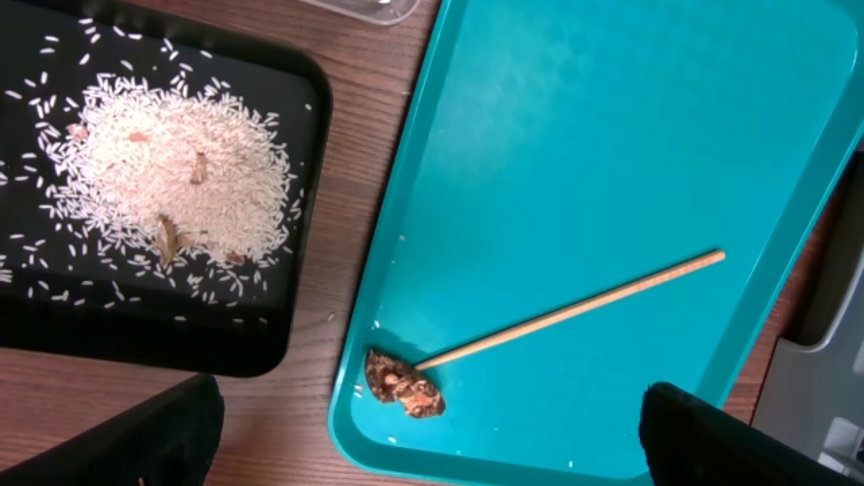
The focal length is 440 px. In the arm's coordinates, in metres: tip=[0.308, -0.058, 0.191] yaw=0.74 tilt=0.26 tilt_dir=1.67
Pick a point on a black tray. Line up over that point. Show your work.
Black tray: pixel (132, 332)
Where the gripper would land: (385, 224)
Error right in the image ≈ -0.158 m
Error up in the image ≈ -0.066 m
Image right, in the arm's axes = (cos(yaw), sin(yaw)) = (cos(0.74), sin(0.74)) = (0.738, 0.674)
Image up, in the arm's axes = (-sin(yaw), cos(yaw)) = (-0.674, 0.738)
Move = error right · image right + error up · image up = -0.158 · (0.738, 0.674) + (-0.066) · (-0.674, 0.738) = (-0.072, -0.155) m
Target = tip + move = (0.308, -0.058) + (-0.072, -0.155) = (0.236, -0.213) m
Distance to move = √((-0.072)² + (-0.155)²) = 0.171 m
Lined up before moving (within 0.02 m)? 0.171 ≥ 0.02, so no
